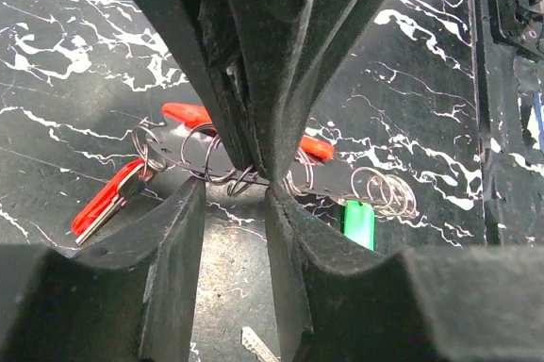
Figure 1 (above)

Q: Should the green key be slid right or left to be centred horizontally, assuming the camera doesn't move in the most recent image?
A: left
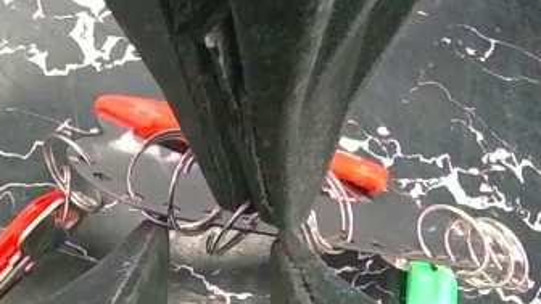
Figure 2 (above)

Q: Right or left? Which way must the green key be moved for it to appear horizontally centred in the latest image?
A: left
